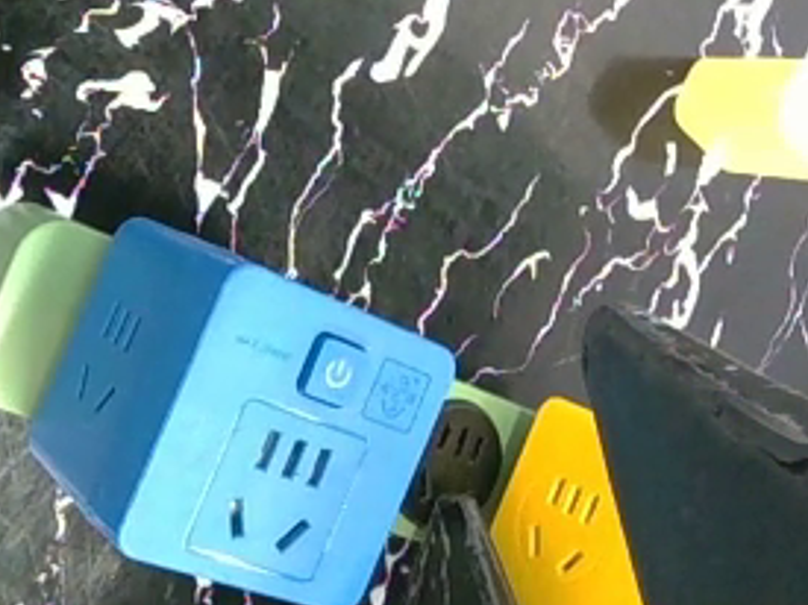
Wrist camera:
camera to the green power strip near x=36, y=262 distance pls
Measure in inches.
10.6 inches
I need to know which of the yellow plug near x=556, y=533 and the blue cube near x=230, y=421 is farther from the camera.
the yellow plug
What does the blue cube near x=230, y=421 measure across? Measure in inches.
3.1 inches
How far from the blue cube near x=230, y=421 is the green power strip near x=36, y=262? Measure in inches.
3.1 inches
